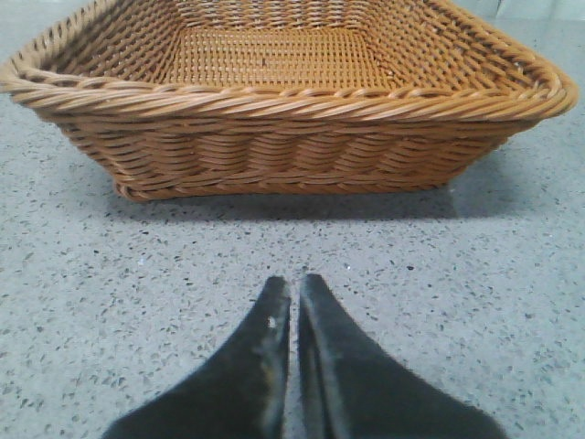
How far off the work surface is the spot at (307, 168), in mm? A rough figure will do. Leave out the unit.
25
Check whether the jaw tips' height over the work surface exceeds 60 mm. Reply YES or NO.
NO
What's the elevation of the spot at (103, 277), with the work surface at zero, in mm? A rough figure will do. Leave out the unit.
0
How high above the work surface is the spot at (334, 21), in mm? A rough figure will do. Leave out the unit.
20
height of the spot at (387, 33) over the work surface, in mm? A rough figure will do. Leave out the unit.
31
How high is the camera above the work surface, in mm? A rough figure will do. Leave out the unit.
132
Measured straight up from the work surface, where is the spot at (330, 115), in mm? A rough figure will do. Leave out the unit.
61
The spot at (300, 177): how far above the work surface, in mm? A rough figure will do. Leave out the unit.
18
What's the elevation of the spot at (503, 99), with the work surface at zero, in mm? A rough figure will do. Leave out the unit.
66
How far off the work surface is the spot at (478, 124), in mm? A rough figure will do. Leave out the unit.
56
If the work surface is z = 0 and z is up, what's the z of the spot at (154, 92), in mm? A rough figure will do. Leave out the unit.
67
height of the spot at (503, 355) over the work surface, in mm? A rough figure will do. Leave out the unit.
0
